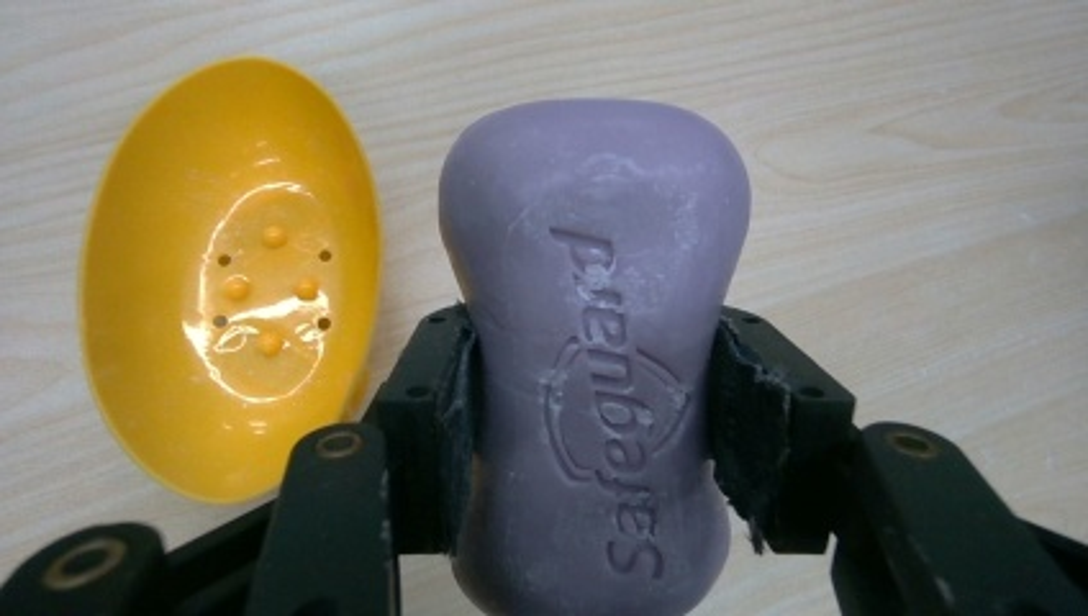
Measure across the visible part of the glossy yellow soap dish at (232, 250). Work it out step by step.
Actual span ≈ 12.6 cm
Opposite edges: (229, 62), (229, 501)
Span in the image = 501 - 62 = 439 px
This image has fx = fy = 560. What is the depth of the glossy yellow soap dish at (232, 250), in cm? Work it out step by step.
Depth = focal length × actual span / span in the image = 560 × 12.6 / 439 = 16.1 cm
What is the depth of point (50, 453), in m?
0.174
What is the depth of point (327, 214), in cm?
18.6
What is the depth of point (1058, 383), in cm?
27.3
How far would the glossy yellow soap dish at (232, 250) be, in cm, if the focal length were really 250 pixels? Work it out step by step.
Depth = focal length × actual span / span in the image = 250 × 12.6 / 439 = 7.2 cm
